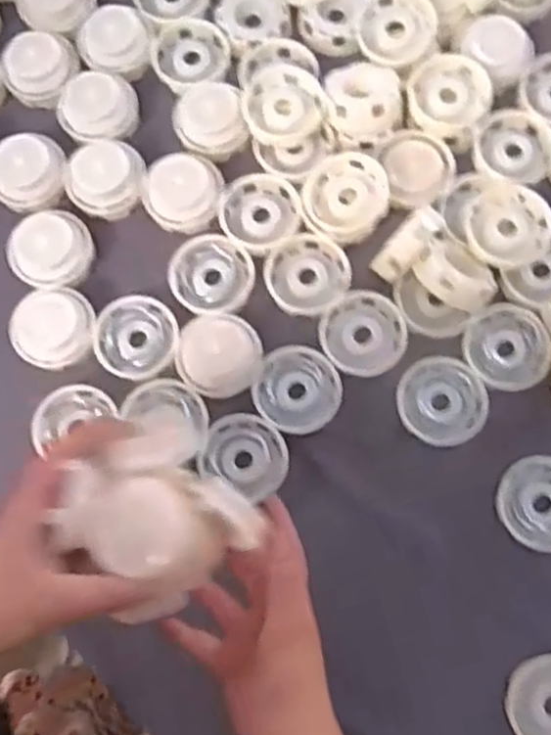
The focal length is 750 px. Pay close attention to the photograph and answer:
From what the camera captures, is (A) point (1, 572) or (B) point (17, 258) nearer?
(A) point (1, 572)

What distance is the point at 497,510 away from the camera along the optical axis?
0.515 metres

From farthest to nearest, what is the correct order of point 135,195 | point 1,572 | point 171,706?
point 135,195 > point 171,706 > point 1,572

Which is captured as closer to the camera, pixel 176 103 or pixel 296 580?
pixel 296 580

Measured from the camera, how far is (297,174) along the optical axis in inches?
22.74

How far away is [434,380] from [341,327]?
79 mm

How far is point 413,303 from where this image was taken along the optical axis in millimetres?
559

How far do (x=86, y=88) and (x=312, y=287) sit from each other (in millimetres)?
231

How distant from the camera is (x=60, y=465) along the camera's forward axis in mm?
370

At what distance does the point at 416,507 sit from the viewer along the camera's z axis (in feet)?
1.738

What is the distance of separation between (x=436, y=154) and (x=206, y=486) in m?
0.324

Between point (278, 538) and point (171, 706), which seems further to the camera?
point (171, 706)

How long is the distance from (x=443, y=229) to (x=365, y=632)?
29.4cm

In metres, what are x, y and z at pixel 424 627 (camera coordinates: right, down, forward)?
(0.106, 0.184, 0.521)

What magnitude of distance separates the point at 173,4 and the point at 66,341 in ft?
0.983

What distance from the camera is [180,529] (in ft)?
1.216

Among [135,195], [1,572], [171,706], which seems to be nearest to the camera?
[1,572]

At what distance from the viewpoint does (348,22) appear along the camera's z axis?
60.5 centimetres

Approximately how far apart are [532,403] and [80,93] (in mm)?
408

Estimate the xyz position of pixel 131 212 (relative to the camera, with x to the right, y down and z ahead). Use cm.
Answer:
(-11.0, -11.8, 58.8)

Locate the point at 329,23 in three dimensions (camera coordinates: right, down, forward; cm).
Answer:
(4.4, -27.4, 61.0)

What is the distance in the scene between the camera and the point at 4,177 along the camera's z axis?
569 millimetres

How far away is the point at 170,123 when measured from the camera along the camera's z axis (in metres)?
0.599
